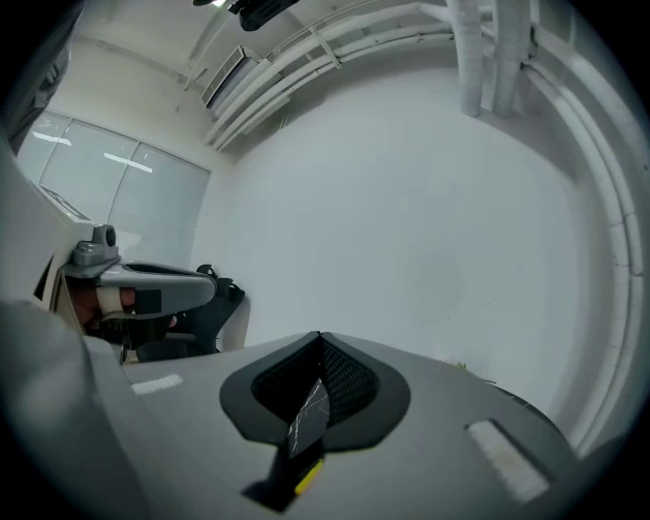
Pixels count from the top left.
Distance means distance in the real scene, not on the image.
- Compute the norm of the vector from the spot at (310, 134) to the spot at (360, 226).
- About 93.9 cm
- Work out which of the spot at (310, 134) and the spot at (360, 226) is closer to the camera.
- The spot at (360, 226)
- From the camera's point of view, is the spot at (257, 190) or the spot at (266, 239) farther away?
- The spot at (257, 190)
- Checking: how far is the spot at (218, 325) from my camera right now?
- About 95.9 cm
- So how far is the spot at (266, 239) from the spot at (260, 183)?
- About 59.1 cm
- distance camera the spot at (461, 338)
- About 45.3 cm
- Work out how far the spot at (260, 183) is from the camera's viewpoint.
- About 128.2 cm
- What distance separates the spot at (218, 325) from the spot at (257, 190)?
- About 116.4 cm
